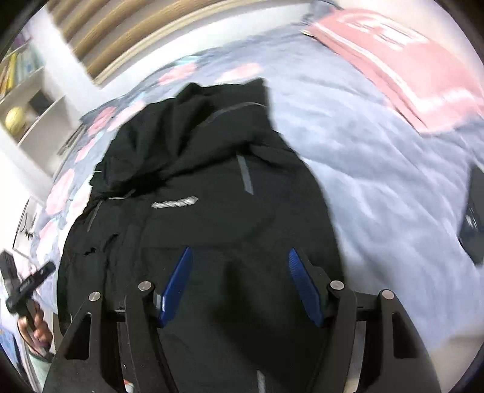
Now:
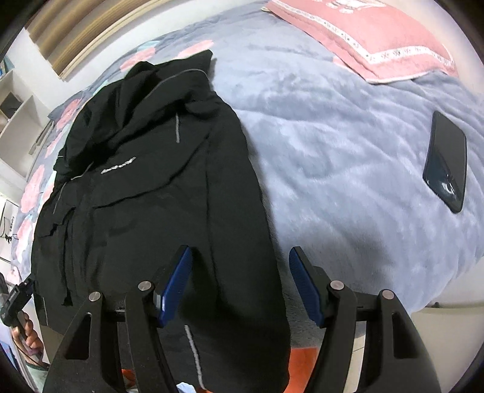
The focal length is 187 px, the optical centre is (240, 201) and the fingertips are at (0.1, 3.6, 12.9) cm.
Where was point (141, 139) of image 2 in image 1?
[199, 177]
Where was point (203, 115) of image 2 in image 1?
[273, 163]
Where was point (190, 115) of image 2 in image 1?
[255, 158]
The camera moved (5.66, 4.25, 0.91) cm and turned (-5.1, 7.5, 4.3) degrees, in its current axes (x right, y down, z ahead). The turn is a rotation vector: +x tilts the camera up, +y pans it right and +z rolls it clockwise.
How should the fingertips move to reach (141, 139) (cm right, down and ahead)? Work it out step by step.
In image 1: (199, 177)
Lens distortion: too large to triangulate
Depth by eye ≈ 23.4 cm
Right of the camera ≈ -14.5 cm
Down from the camera ≈ -9.0 cm
Offset = (right, down, depth) - fingertips = (-14.5, -9.0, 23.4) - (0.1, 3.6, 12.9) = (-14.6, -12.6, 10.5) cm
Between the fingers? no
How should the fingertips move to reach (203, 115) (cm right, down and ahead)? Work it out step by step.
In image 1: (273, 163)
Lens distortion: too large to triangulate
Depth by eye ≈ 21.8 cm
Right of the camera ≈ -4.8 cm
Down from the camera ≈ -11.0 cm
Offset = (right, down, depth) - fingertips = (-4.8, -11.0, 21.8) - (0.1, 3.6, 12.9) = (-4.9, -14.6, 8.9) cm
Between the fingers? no
